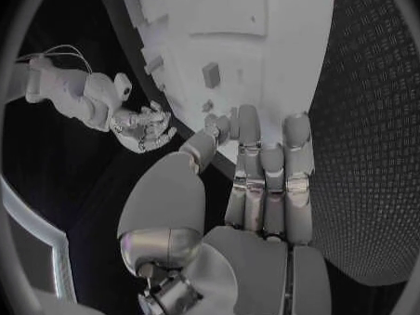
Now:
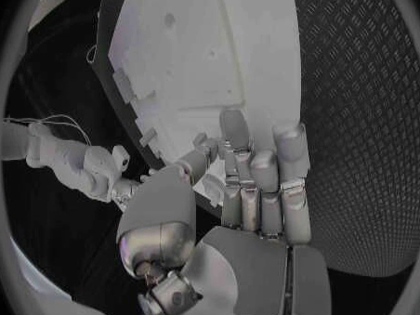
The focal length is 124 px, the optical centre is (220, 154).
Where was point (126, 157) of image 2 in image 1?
[128, 86]
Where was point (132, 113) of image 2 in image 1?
[138, 41]
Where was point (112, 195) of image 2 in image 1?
[111, 124]
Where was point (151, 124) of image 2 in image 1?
[159, 52]
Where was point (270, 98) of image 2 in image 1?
[296, 41]
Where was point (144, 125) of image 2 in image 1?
[150, 54]
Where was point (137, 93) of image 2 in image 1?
[147, 16]
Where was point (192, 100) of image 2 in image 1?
[209, 25]
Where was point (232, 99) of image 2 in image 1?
[255, 29]
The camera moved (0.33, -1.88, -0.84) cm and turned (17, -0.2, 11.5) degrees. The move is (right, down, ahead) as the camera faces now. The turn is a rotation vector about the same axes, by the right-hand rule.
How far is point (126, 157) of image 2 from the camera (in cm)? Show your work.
Match in image 1: (128, 86)
Lens distortion: too large to triangulate
Depth ≈ 26.6 cm
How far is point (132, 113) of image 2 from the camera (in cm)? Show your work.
Match in image 1: (138, 41)
Lens distortion: too large to triangulate
Depth ≈ 33.4 cm
